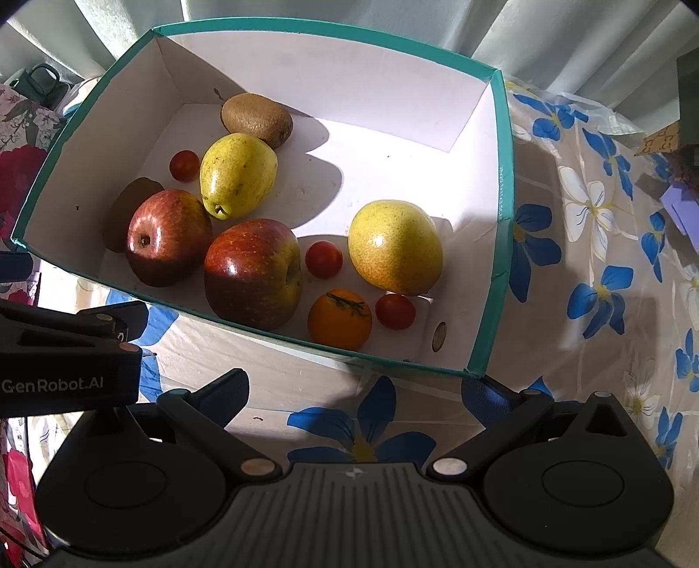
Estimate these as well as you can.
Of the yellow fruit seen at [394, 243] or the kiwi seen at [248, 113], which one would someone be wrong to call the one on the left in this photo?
the yellow fruit
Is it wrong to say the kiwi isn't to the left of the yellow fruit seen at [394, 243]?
yes
